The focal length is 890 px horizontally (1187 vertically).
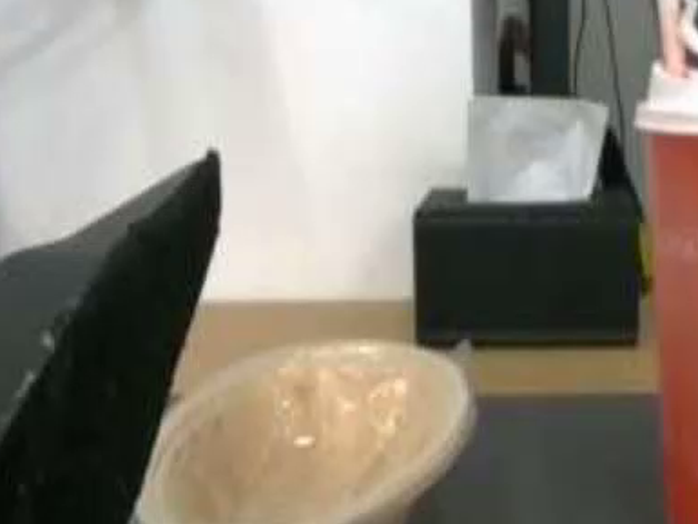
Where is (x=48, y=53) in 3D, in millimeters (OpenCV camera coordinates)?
(-321, -173, 1013)

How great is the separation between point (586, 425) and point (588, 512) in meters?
0.12

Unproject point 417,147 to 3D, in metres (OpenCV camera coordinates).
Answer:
(0.077, -0.092, 0.936)

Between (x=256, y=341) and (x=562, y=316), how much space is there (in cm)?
28.9

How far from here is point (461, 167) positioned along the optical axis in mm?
928

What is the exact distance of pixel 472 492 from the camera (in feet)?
1.77

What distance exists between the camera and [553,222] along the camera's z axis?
75.5 centimetres

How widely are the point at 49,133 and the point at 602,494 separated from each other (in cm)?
72.4

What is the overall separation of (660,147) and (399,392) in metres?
0.19

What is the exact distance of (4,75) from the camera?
1026mm

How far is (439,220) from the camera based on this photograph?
77.2cm

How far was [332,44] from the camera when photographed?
0.94m

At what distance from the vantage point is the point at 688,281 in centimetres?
42.0

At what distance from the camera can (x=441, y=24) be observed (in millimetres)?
916

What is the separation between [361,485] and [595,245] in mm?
341

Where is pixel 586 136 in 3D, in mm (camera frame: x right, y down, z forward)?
(222, -88, 791)

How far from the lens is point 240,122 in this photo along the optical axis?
0.97 metres
